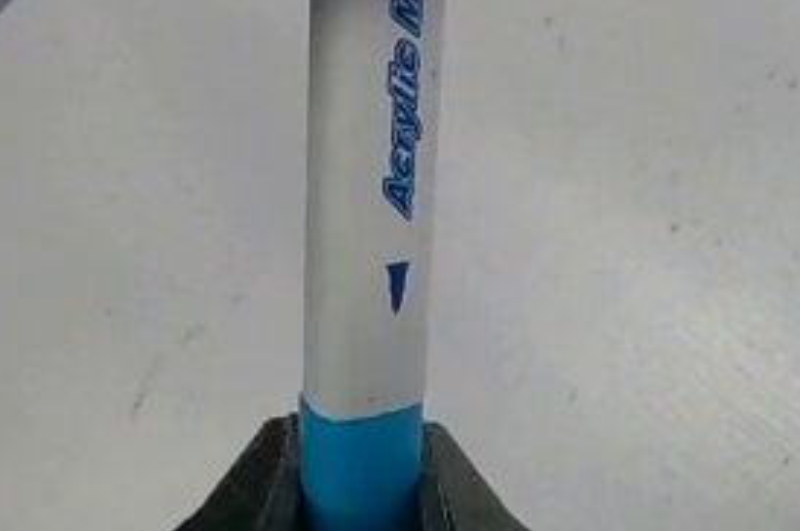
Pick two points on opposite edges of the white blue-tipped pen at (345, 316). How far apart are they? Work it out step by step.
Physical span ≈ 1.1 cm
Endpoints: (304, 316), (423, 318)
Span in pixels = √((423 − 304)² + (318 − 316)²) = 119 px
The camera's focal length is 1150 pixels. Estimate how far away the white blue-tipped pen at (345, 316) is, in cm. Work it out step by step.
Distance from the camera = focal length × physical span ÷ span in pixels = 1150 × 1.1 ÷ 119 = 10.6 cm
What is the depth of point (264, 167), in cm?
45.6
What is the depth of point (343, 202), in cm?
10.4
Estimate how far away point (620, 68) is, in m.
0.394
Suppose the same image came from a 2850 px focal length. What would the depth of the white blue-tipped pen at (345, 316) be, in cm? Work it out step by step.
Distance from the camera = focal length × physical span ÷ span in pixels = 2850 × 1.1 ÷ 119 = 26.3 cm
